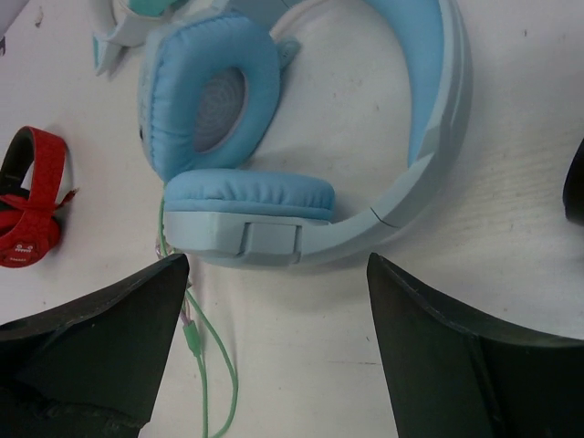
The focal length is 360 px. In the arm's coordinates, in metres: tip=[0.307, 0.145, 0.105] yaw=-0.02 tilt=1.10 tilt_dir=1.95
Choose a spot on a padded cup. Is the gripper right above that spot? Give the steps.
Padded cup: at (225, 191)
Going straight down, the gripper lands at: (325, 262)
Gap right in the picture ~ -0.030 m
Gap up in the picture ~ 0.033 m
Picture right, in the arm's axes = (cos(yaw), sin(yaw)) = (cos(-0.02), sin(-0.02)) = (1.000, -0.020)
Picture up, in the arm's axes = (-sin(yaw), cos(yaw)) = (0.020, 1.000)
Move = gap right * picture right + gap up * picture up = -0.030 * (1.000, -0.020) + 0.033 * (0.020, 1.000) = (-0.029, 0.034) m
Goal = tip + move = (0.307, 0.145) + (-0.029, 0.034) = (0.278, 0.179) m
Distance to move = sqrt((-0.029)**2 + 0.034**2) = 0.045 m
Lined up (within 0.02 m)? 0.045 >= 0.02, so no
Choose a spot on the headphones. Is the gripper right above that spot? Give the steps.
Headphones: at (29, 227)
Going straight down, the gripper lands at: (325, 262)
Gap right in the picture ~ -0.421 m
Gap up in the picture ~ 0.031 m
Picture right, in the arm's axes = (cos(yaw), sin(yaw)) = (cos(-0.02), sin(-0.02)) = (1.000, -0.020)
Picture up, in the arm's axes = (-sin(yaw), cos(yaw)) = (0.020, 1.000)
Move = gap right * picture right + gap up * picture up = -0.421 * (1.000, -0.020) + 0.031 * (0.020, 1.000) = (-0.420, 0.039) m
Goal = tip + move = (0.307, 0.145) + (-0.420, 0.039) = (-0.113, 0.184) m
Distance to move = sqrt((-0.420)**2 + 0.039**2) = 0.422 m
Lined up (within 0.02 m)? 0.422 >= 0.02, so no
